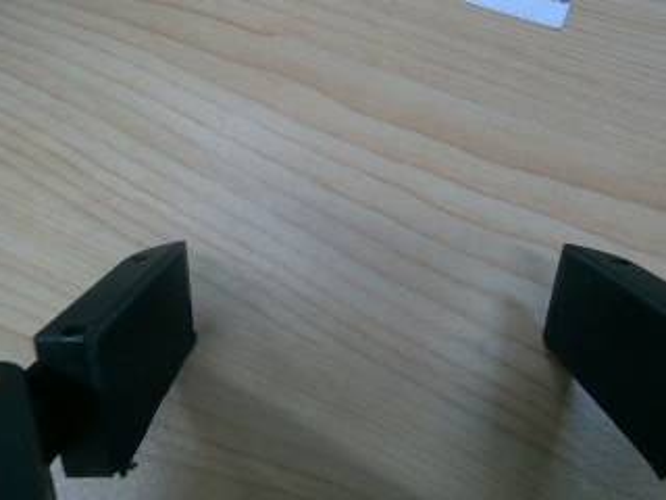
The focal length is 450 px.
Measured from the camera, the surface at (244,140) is 12.9 centimetres away.
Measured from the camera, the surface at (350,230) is 11.6 centimetres away.
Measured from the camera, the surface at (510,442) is 9.4 centimetres away.
